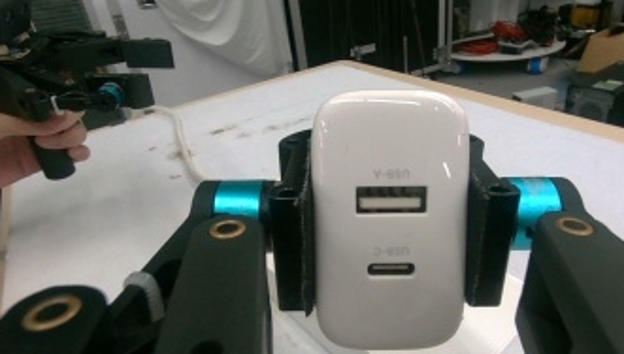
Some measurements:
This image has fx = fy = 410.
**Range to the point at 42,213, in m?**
0.407

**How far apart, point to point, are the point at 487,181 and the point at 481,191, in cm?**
0.5

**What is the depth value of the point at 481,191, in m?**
0.084

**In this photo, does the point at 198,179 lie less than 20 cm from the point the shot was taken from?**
no

